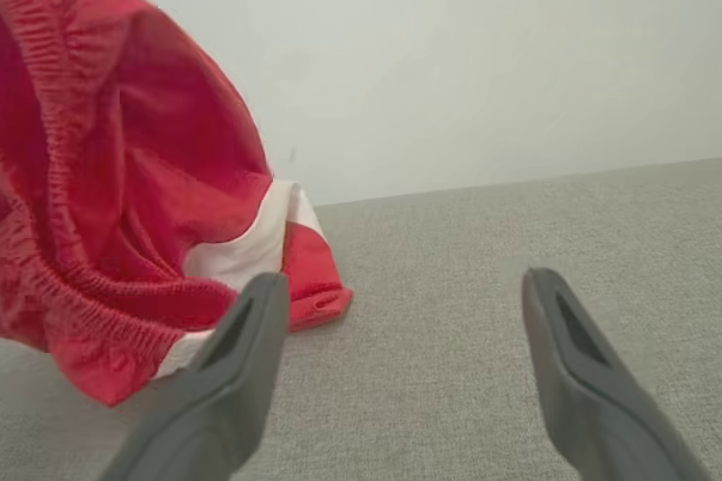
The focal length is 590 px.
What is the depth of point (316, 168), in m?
0.660
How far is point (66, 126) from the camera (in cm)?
21.5
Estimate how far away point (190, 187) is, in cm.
26.9
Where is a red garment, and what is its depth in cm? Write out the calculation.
Pixel: (104, 212)
Opposite edges: (13, 338), (184, 34)
Size in the image = sqrt((184 - 13)**2 + (338 - 34)**2) = 349 px
True size ~ 14.5 cm
Distance from the camera = focal length * true size / size in the image = 590 * 14.5 / 349 = 24.5 cm
